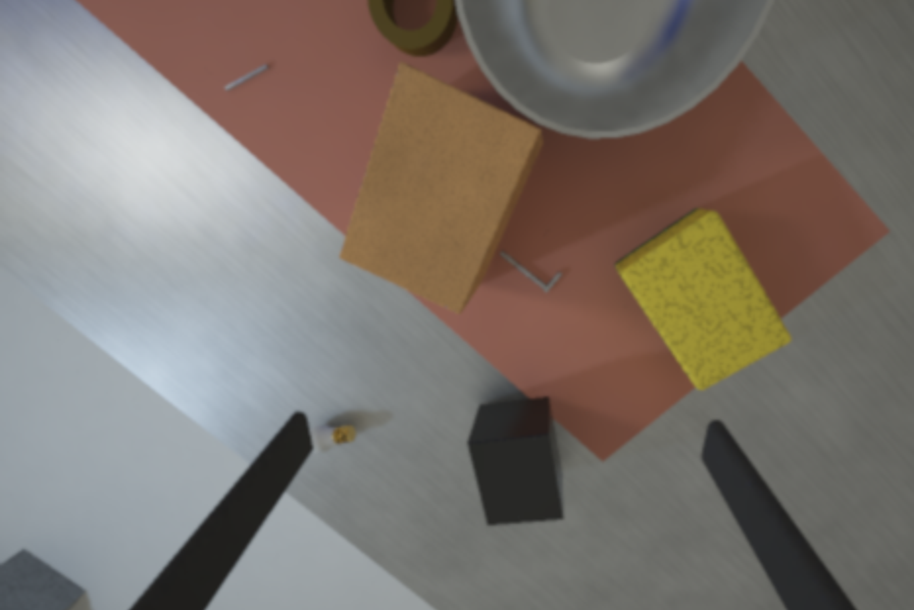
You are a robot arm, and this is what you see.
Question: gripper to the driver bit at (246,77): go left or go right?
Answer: Left

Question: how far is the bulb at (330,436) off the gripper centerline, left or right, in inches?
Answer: Left 5.9 in

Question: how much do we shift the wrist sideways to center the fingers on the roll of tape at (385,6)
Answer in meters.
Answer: Left 0.078 m

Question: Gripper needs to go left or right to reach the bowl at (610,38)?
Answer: Right

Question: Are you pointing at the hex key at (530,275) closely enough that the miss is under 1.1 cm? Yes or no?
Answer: No

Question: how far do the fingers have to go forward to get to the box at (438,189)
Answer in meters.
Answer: 0.156 m

